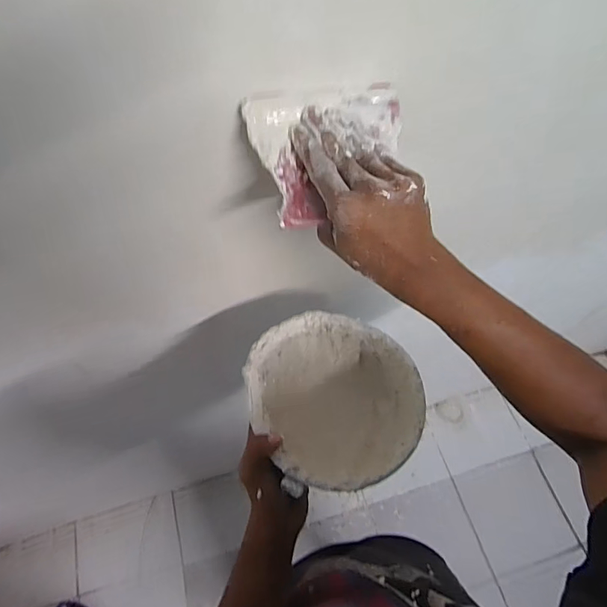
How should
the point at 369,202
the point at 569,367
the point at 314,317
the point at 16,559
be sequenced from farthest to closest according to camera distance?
the point at 16,559 > the point at 314,317 > the point at 569,367 > the point at 369,202

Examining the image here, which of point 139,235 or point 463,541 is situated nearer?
point 139,235

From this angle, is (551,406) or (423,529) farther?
(423,529)

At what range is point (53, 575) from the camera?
124.7cm

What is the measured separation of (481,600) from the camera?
4.095ft

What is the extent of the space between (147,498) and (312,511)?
50.9cm

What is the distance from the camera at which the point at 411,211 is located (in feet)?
1.022

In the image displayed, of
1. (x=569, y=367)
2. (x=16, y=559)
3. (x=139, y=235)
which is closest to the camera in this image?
(x=569, y=367)

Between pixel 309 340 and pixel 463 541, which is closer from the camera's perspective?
pixel 309 340

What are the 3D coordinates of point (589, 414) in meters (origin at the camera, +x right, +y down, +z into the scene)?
(0.223, 0.087, 0.340)

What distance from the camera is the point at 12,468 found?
1227mm

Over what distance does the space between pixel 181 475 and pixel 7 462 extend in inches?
18.64

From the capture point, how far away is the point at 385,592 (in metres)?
0.361

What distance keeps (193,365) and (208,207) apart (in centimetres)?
93.3

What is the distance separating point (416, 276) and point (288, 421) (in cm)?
26.1

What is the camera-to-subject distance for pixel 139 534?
4.271ft

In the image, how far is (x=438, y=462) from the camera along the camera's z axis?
4.577ft

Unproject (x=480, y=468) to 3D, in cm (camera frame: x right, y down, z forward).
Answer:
(56.2, 52.4, 138.5)

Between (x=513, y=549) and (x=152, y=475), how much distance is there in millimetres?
1107

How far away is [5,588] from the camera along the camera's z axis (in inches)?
47.76

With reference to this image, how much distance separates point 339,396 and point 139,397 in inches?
34.82

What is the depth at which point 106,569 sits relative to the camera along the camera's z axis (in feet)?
4.156

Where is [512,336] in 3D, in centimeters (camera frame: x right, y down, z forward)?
(16.3, 2.6, 34.1)
